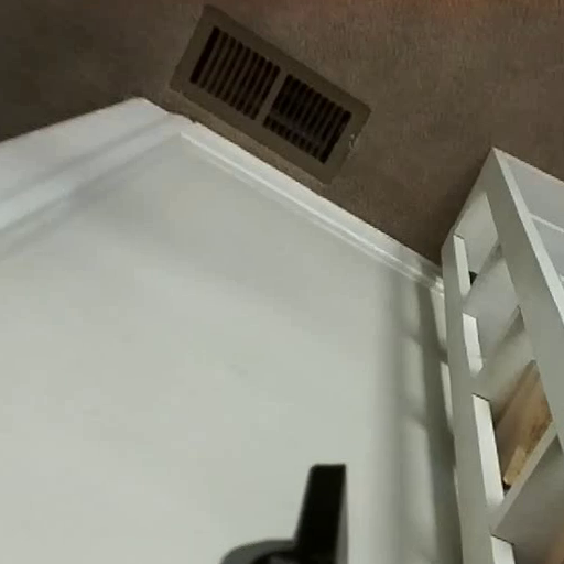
the slotted vent at pixel (262, 91) how wide
(A) 0.2 feet
(B) 0.4 feet
(B)
From where this photo was taken, how far away is the slotted vent at pixel (262, 91)?
(A) 2.6 feet
(B) 6.4 feet
(C) 4.1 feet
(D) 10.0 feet
(C)
Please tell me how long the slotted vent at pixel (262, 91) is.
(A) 0.9 feet
(B) 1.5 feet
(C) 3.8 feet
(D) 2.4 feet
(A)
